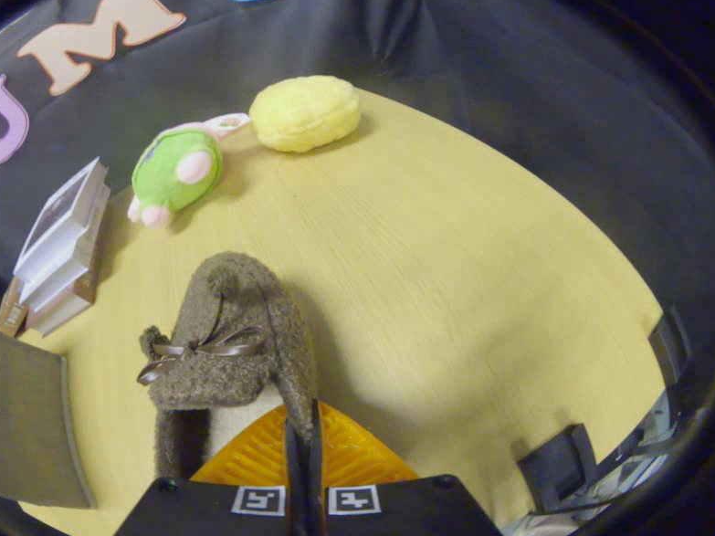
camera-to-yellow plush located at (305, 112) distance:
34.7 cm
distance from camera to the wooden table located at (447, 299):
25.0 cm
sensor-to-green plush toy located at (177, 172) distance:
30.7 cm
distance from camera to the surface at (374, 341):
23.7 cm
